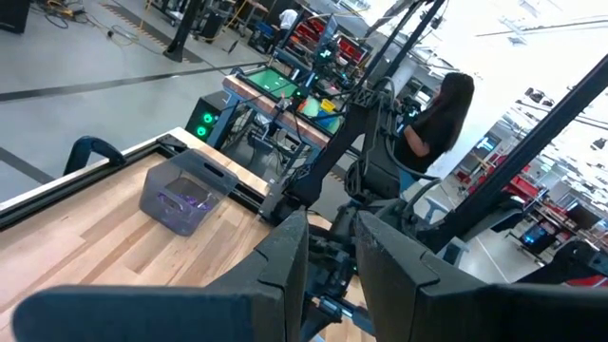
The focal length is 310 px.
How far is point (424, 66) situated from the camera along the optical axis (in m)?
4.69

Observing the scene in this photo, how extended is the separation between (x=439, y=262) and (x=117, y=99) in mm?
2980

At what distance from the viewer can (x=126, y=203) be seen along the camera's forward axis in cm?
59.9

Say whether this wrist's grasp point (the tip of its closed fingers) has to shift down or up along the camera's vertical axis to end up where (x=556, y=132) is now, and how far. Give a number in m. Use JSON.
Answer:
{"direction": "up", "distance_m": 0.104}

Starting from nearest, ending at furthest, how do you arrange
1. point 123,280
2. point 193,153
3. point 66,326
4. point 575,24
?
point 66,326
point 123,280
point 193,153
point 575,24

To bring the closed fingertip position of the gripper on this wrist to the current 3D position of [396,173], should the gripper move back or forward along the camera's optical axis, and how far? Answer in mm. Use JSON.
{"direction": "forward", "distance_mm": 363}

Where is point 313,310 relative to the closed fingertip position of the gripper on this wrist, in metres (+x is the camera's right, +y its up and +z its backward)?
(-0.001, -0.154, -0.279)

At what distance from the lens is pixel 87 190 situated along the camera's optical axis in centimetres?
57.1

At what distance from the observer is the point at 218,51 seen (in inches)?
200.56

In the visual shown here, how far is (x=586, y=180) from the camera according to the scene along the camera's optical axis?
3961mm

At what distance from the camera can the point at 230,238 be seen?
0.69 m

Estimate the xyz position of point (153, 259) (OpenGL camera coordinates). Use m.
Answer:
(-0.267, -0.151, -0.535)

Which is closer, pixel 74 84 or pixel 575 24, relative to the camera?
pixel 74 84

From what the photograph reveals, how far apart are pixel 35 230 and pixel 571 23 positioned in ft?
17.23

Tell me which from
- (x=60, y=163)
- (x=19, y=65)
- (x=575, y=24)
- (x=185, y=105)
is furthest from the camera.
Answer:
(x=575, y=24)

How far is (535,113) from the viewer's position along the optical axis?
4.31m

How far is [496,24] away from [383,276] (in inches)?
209.37

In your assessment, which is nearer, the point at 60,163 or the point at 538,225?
the point at 60,163

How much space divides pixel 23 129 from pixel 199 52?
10.921 ft

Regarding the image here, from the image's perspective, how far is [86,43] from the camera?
2995 mm

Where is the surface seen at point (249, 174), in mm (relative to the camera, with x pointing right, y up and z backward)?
(-173, -3, -943)

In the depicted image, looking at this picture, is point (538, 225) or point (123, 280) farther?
point (538, 225)

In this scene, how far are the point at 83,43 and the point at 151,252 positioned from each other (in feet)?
11.06

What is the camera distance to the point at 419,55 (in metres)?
4.66

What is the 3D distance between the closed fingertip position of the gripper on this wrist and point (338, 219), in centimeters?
33.5

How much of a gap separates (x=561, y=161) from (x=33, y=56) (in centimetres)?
584.4

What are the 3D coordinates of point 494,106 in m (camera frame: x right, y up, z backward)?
(2.761, 0.974, -4.472)
